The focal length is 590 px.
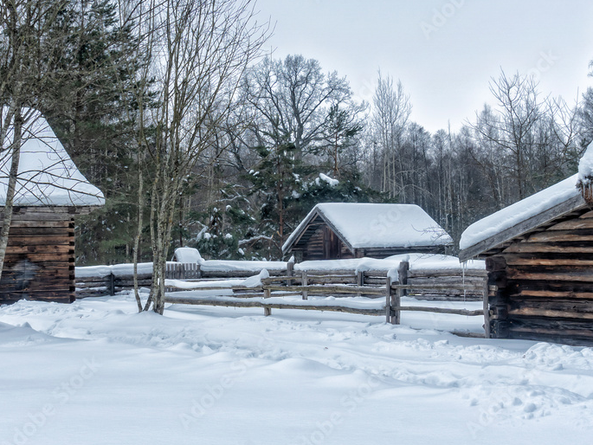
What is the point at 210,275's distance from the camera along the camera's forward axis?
23476 mm

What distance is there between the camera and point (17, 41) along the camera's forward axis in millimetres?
8348

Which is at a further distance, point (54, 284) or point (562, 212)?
point (54, 284)

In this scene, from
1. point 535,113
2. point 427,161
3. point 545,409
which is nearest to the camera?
point 545,409

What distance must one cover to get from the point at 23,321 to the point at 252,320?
15.5 feet

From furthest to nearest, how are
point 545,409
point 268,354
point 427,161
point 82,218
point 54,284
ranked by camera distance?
point 427,161
point 82,218
point 54,284
point 268,354
point 545,409

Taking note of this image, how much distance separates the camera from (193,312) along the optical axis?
49.6 ft

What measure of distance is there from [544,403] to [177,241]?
28.0 m

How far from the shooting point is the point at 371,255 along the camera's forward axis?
84.6 feet

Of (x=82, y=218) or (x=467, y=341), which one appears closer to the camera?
(x=467, y=341)

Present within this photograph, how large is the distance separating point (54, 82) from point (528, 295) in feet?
28.6

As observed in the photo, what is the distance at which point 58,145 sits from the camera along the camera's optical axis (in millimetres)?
16436

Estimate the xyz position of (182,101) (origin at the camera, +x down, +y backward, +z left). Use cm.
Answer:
(-254, -1239, 241)

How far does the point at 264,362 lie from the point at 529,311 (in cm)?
530

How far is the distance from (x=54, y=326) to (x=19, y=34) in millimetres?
5685

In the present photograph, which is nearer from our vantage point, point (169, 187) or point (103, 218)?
point (169, 187)

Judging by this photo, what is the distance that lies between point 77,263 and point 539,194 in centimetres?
2218

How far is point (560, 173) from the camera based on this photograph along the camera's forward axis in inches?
978

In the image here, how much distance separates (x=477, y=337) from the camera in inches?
423

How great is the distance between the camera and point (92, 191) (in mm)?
15557

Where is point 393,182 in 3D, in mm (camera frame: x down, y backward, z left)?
(-3020, -44909, -7248)

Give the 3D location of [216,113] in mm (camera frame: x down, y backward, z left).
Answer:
(-3000, -16315, 2205)

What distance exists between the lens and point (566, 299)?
10.0 metres
